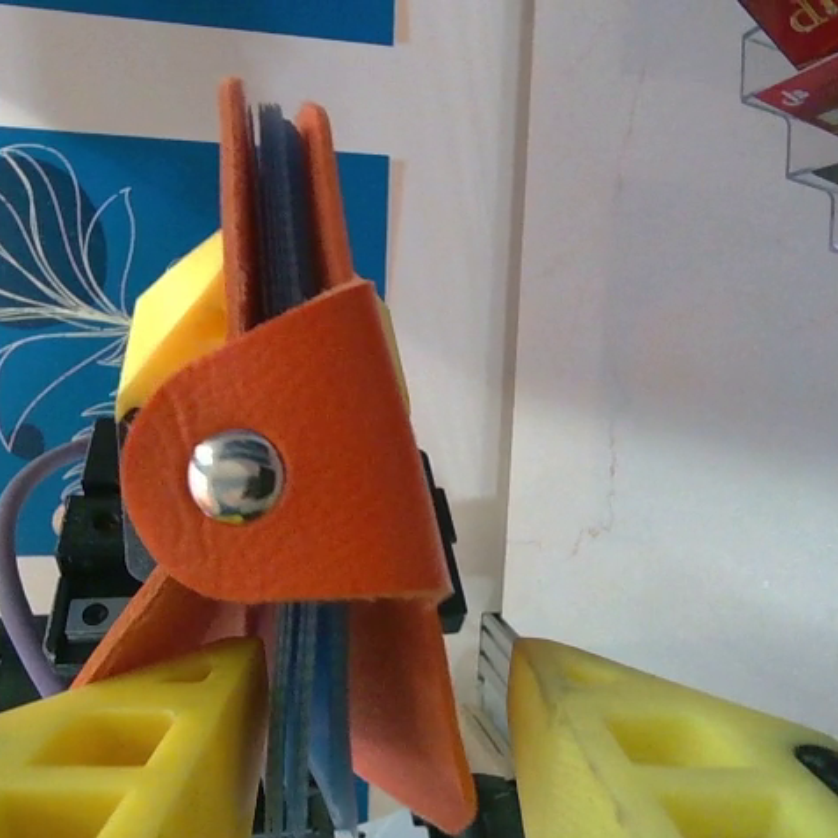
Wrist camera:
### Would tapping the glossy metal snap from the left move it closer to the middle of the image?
yes

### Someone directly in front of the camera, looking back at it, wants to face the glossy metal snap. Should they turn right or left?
right

